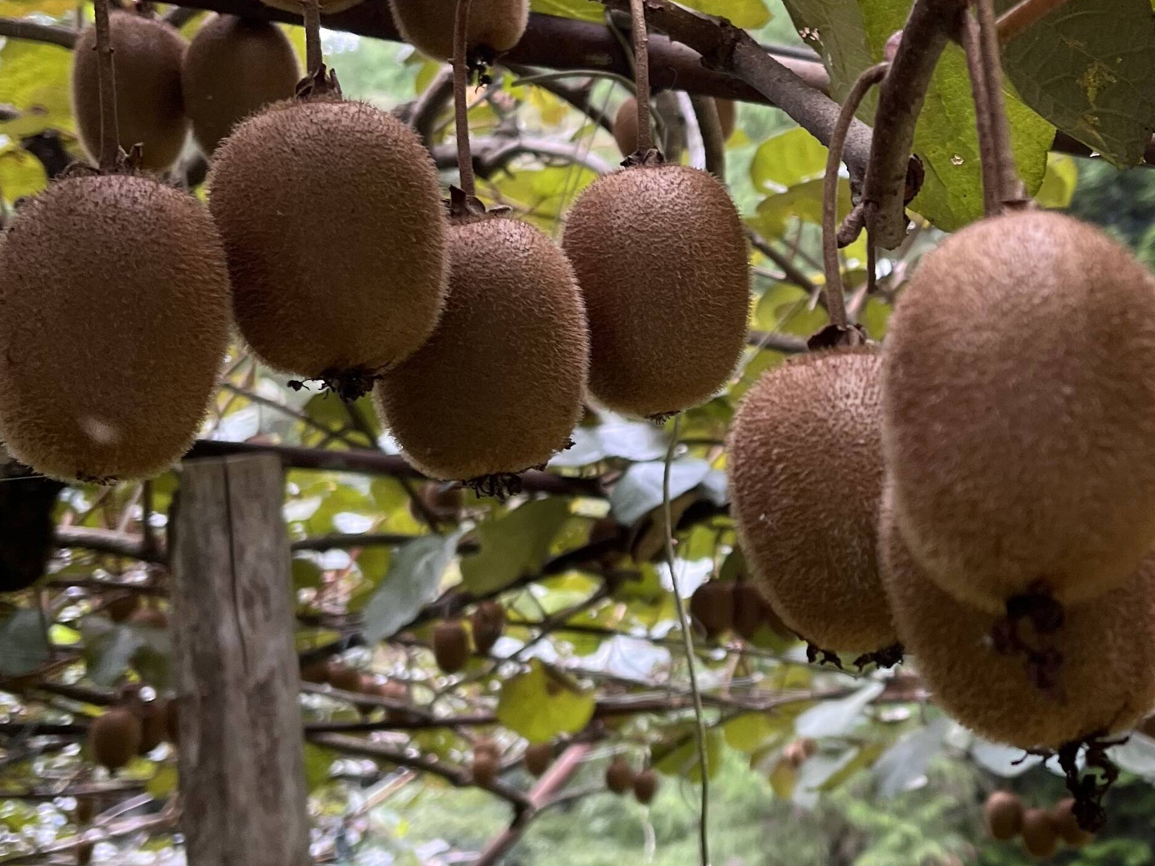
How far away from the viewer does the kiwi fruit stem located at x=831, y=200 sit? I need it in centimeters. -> Its depth is about 48 cm.
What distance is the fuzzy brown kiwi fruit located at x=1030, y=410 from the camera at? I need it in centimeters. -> The camera is 37 cm from the fuzzy brown kiwi fruit located at x=1030, y=410.
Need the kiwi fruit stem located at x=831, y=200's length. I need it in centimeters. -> Probably 6 cm.
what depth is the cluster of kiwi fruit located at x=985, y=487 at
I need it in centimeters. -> 37 cm, roughly.
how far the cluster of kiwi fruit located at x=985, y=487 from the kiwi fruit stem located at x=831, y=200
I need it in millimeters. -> It's about 124 mm.
